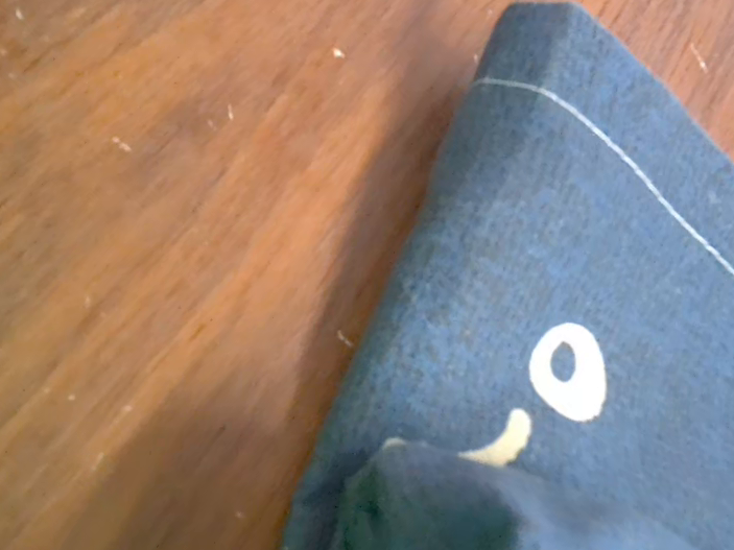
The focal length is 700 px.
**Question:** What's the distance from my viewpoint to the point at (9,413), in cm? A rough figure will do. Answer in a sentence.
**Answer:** The distance between the lens and the point at (9,413) is 9 centimeters.

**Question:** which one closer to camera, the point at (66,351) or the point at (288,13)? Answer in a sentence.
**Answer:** Comparing the point at (66,351) and the point at (288,13), the smaller distance from the camera belongs to the point at (66,351).

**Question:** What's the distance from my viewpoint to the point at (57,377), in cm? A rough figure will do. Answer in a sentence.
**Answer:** Along the camera's viewing axis, the point at (57,377) is 10 centimeters out.

